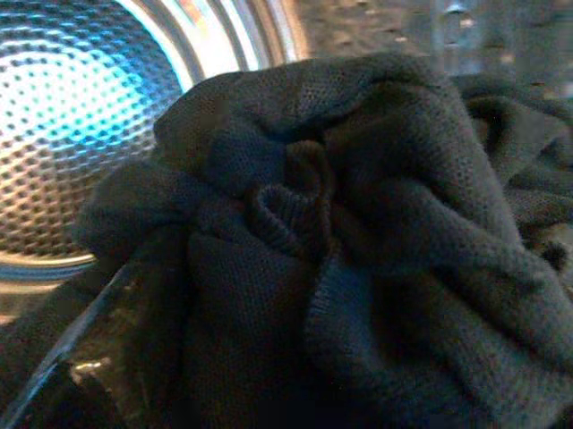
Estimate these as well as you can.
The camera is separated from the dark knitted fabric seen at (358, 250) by 2.5 inches.
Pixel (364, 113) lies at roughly 2.7 inches from the camera.
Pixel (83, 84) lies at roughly 15.8 inches from the camera.
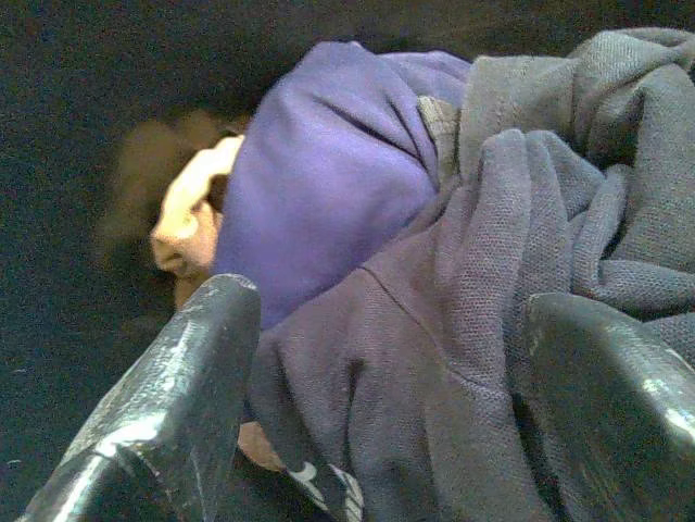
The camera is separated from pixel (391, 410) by 5.6 inches.
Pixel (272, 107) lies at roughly 7.7 inches from the camera.
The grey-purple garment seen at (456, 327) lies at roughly 4.6 inches from the camera.
